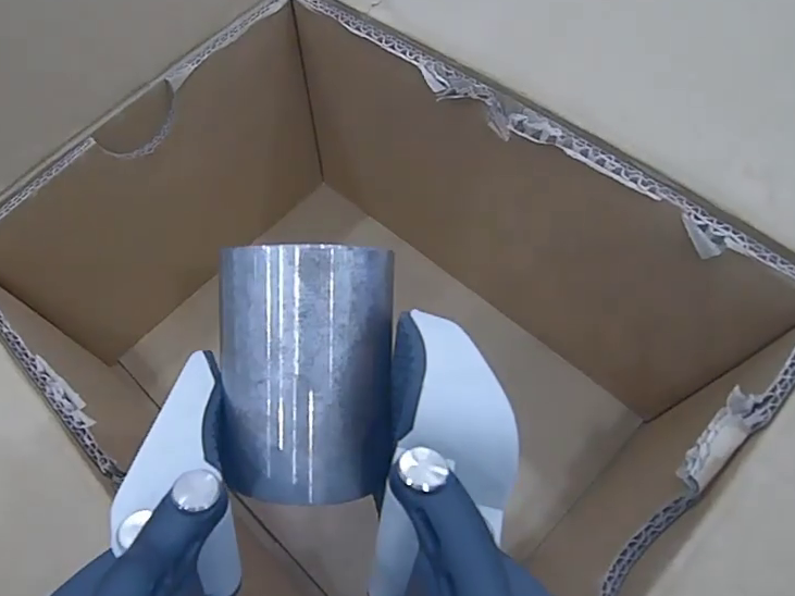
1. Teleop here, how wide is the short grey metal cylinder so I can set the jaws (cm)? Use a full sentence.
Width-wise, the short grey metal cylinder comes in at 3 centimetres.
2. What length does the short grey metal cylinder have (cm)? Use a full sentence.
The true length of the short grey metal cylinder, not its pixel size, is 5 centimetres.
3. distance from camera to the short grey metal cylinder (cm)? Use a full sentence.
Relative to the camera, the short grey metal cylinder sits at a depth of 10 centimetres.
